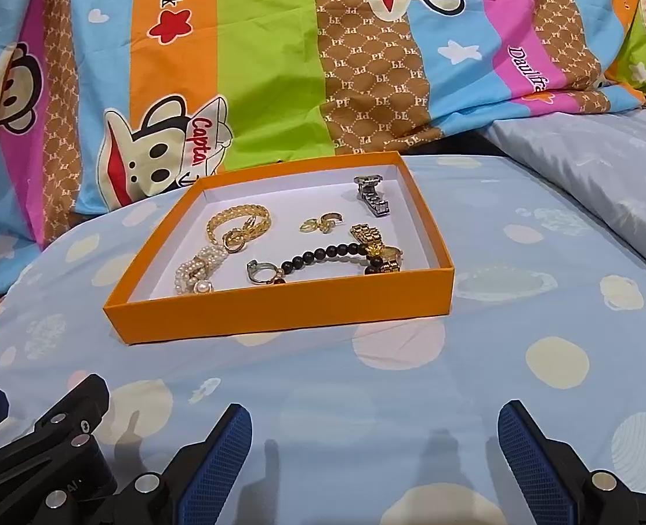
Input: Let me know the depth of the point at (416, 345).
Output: 17.4 centimeters
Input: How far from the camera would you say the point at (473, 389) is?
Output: 14.6 centimeters
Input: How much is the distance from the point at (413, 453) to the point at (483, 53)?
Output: 54.1 centimeters
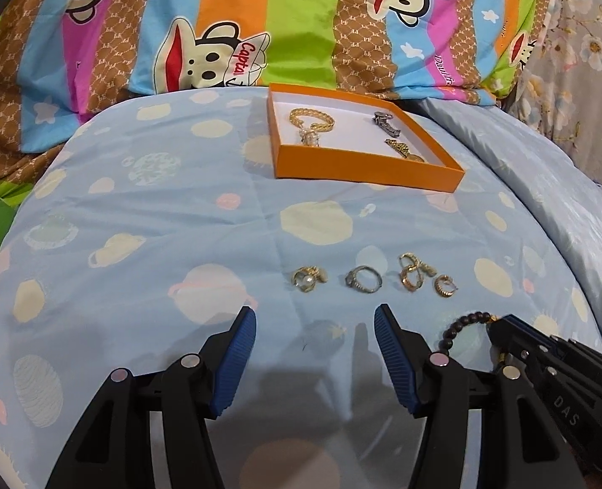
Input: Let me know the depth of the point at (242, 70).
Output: 40.0 centimeters
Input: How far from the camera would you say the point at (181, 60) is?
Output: 33.0 centimeters
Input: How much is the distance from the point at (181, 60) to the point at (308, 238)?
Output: 40.9 centimeters
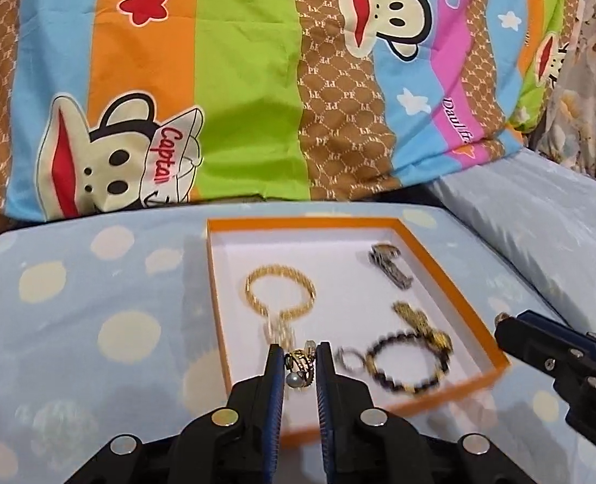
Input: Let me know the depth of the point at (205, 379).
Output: 20.2 centimeters
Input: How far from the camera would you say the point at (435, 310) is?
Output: 29.1 centimeters
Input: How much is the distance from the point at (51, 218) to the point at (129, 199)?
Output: 10.8 centimeters
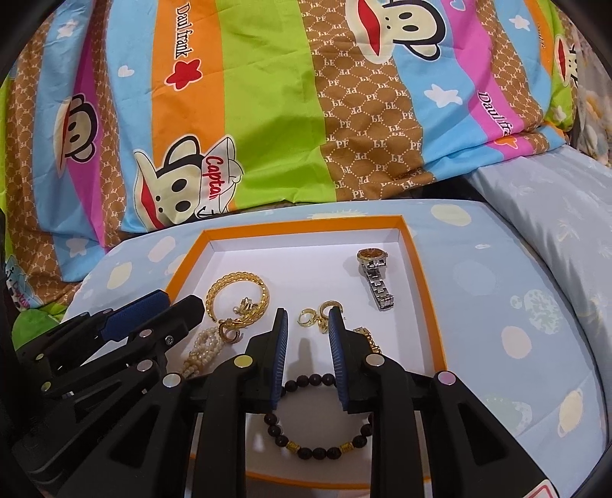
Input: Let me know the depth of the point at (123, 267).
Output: 27.4 centimeters
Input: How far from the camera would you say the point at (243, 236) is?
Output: 24.1 centimeters
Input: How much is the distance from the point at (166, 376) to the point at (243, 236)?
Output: 18.8 centimeters
